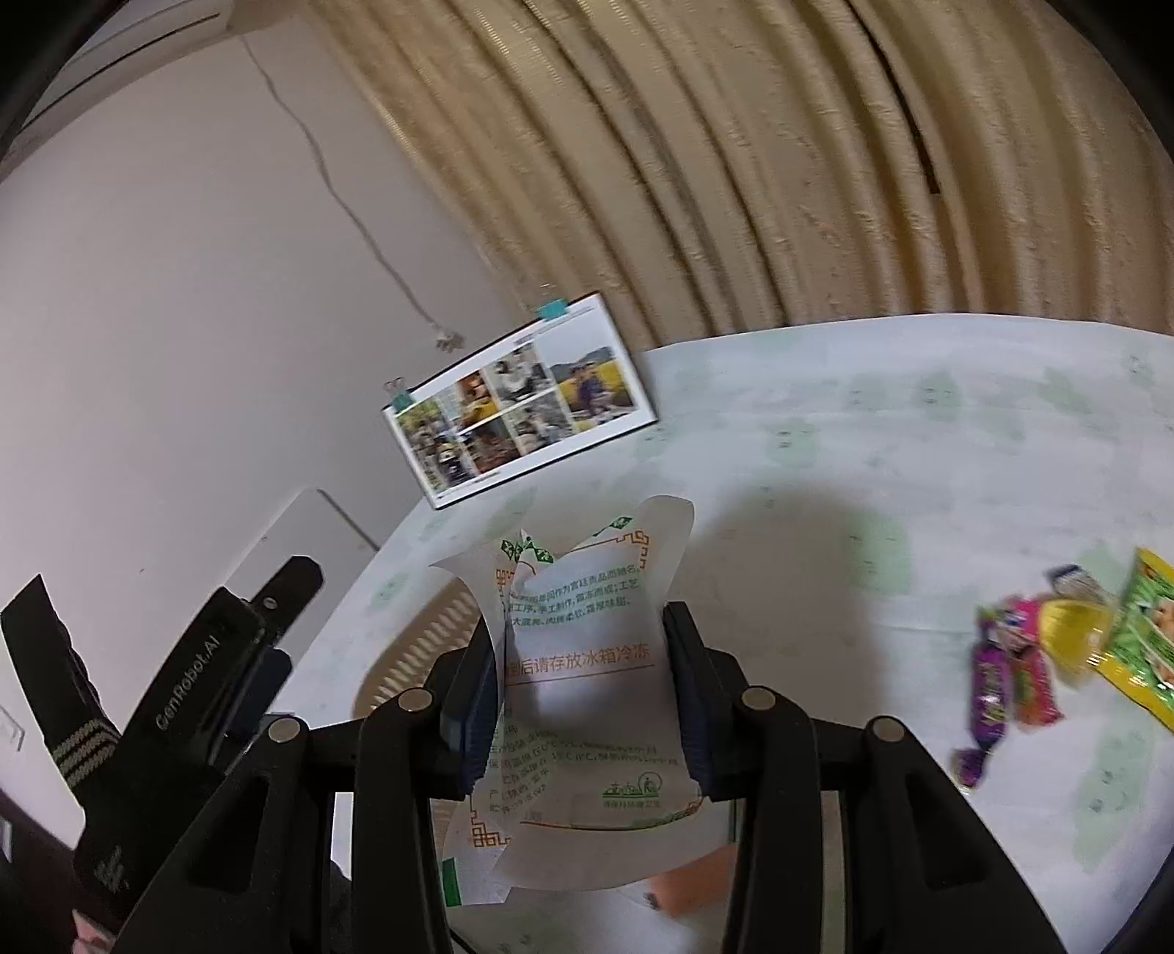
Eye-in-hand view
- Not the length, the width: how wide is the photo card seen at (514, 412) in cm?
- around 13.8 centimetres
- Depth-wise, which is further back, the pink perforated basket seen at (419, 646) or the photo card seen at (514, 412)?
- the photo card
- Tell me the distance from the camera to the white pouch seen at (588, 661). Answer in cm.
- around 10.5 centimetres
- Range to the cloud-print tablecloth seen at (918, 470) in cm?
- around 24.1 centimetres
